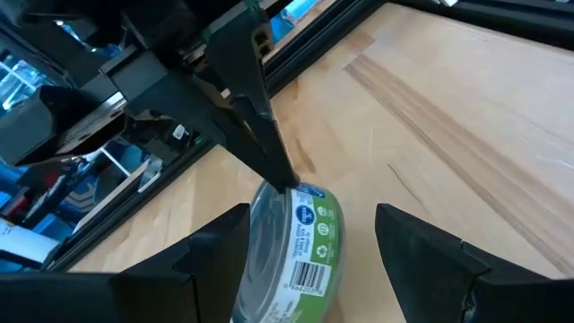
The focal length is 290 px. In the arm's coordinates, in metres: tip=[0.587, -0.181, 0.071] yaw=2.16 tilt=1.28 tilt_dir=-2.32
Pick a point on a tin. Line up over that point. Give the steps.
Tin: pixel (300, 248)
Where the gripper would land: (397, 287)
Gap right in the picture: about -0.021 m
Gap up in the picture: about 0.003 m
Picture right, in the arm's axes = (cos(yaw), sin(yaw)) = (cos(2.16), sin(2.16)) = (-0.556, 0.831)
Picture up, in the arm's axes = (-sin(yaw), cos(yaw)) = (-0.831, -0.556)
Move = gap right * picture right + gap up * picture up = -0.021 * (-0.556, 0.831) + 0.003 * (-0.831, -0.556) = (0.009, -0.019) m
Goal = tip + move = (0.587, -0.181) + (0.009, -0.019) = (0.596, -0.200) m
Distance to move = sqrt(0.009^2 + (-0.019)^2) = 0.021 m
Already lined up (within 0.02 m)? 0.021 >= 0.02, so no
